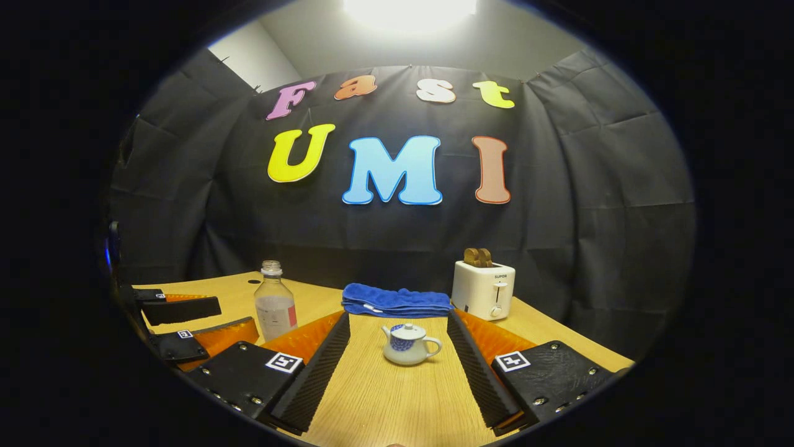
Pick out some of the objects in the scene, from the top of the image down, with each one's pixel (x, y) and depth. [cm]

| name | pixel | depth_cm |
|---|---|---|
| colorful letter | [363, 84] | 76.2 |
| colorful letter | [430, 90] | 74.1 |
| colorful letter | [490, 92] | 70.8 |
| colorful letter | [292, 95] | 68.3 |
| colorful letter | [415, 161] | 66.3 |
| colorful letter | [278, 169] | 65.7 |
| colorful letter | [492, 189] | 65.7 |
| white toaster | [486, 293] | 40.9 |
| blue towel | [358, 298] | 51.0 |
| clear plastic bottle | [274, 303] | 20.4 |
| white and blue teapot | [405, 344] | 26.3 |

